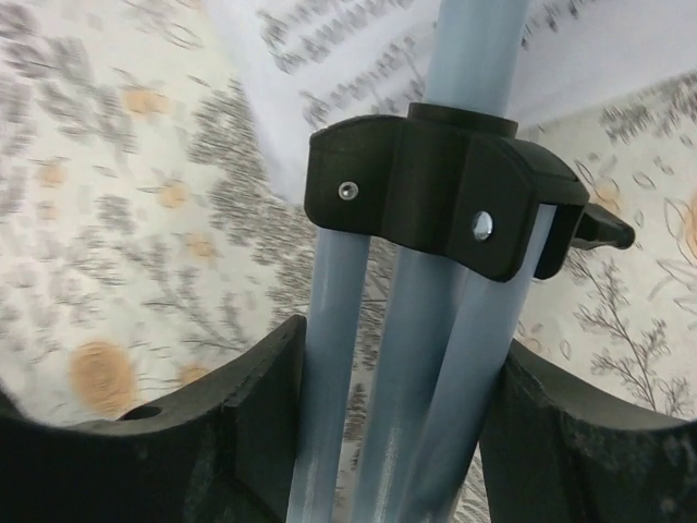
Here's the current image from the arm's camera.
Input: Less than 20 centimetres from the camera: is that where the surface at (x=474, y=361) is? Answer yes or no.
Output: yes
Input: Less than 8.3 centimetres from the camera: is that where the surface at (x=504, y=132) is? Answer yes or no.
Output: no
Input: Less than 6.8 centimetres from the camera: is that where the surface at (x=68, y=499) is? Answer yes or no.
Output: yes
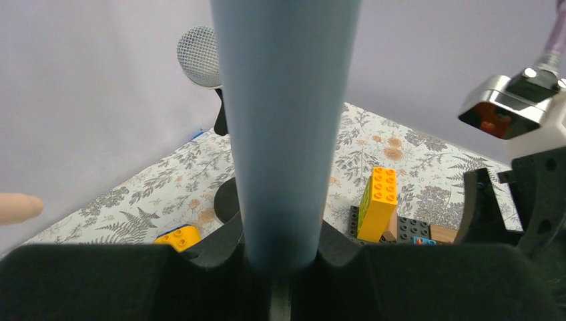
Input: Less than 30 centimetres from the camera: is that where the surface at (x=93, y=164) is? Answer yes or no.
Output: no
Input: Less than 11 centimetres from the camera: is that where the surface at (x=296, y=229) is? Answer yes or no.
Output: yes
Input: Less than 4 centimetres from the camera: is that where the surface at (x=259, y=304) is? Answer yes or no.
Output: no
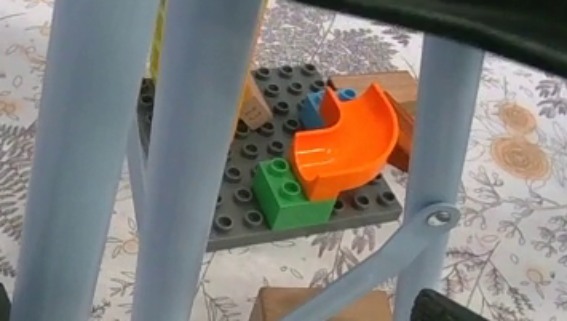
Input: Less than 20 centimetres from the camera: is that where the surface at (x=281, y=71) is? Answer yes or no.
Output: no
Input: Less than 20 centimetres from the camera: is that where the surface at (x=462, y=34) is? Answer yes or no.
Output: yes
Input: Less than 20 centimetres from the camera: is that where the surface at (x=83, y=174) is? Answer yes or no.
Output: yes
